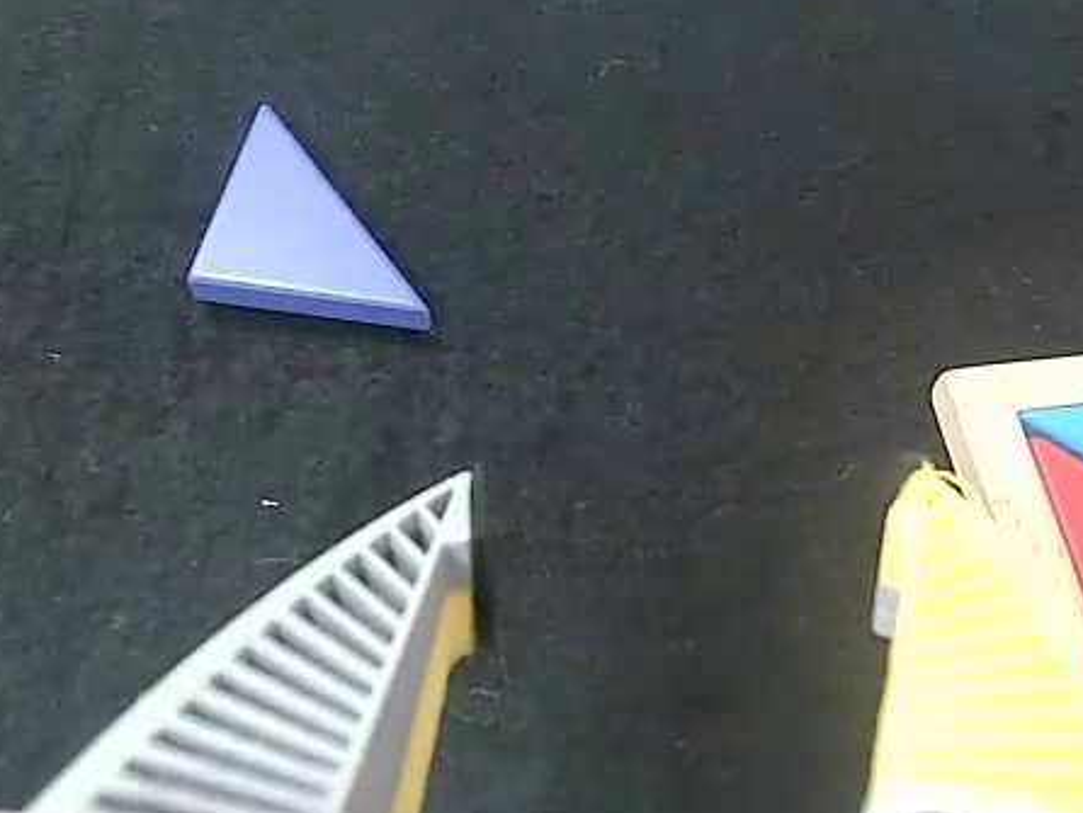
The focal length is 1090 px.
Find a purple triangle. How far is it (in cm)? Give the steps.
Position in the image: (297, 239)
Opposite edges: (235, 305), (352, 211)
Apparent span = √((352 - 235)² + (305 - 211)²) = 150 px
Real span ≈ 2.8 cm
Distance = focal length · real span / apparent span = 1090 · 2.8 / 150 = 20.3 cm
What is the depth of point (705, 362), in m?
0.199
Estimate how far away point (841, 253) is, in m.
0.211
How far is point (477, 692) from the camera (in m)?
0.170
